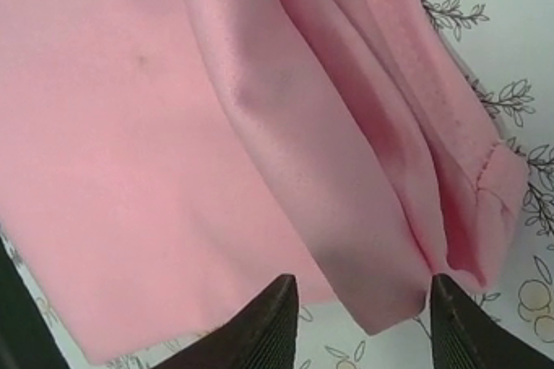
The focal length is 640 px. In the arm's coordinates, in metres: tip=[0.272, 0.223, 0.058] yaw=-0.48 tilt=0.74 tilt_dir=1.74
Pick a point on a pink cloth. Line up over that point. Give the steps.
Pink cloth: at (169, 47)
Where the gripper would land: (361, 287)
Gap right in the image ≈ -0.076 m
Gap up in the image ≈ 0.051 m
Image right, in the arm's axes = (cos(yaw), sin(yaw)) = (cos(-0.48), sin(-0.48)) = (0.887, -0.462)
Image up, in the arm's axes = (-sin(yaw), cos(yaw)) = (0.462, 0.887)
Move = gap right * image right + gap up * image up = -0.076 * (0.887, -0.462) + 0.051 * (0.462, 0.887) = (-0.044, 0.080) m
New position = tip + move = (0.272, 0.223) + (-0.044, 0.080) = (0.228, 0.303) m
Length of the move = sqrt((-0.044)^2 + 0.080^2) = 0.091 m
Lined up before moving (within 0.02 m)? 0.091 >= 0.02, so no
